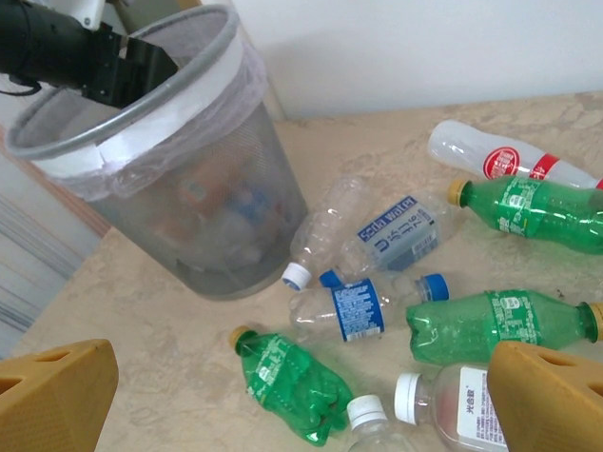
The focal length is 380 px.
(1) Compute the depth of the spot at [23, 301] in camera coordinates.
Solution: 684 mm.
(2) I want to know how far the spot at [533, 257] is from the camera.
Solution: 389 mm.
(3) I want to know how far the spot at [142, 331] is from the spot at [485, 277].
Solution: 450 mm.
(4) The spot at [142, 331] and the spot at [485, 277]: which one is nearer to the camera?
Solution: The spot at [485, 277].
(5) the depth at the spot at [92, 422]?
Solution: 86 mm.
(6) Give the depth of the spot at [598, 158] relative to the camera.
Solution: 437 mm.
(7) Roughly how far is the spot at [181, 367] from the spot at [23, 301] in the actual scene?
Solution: 429 mm.
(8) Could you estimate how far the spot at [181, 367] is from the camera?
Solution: 462 mm.
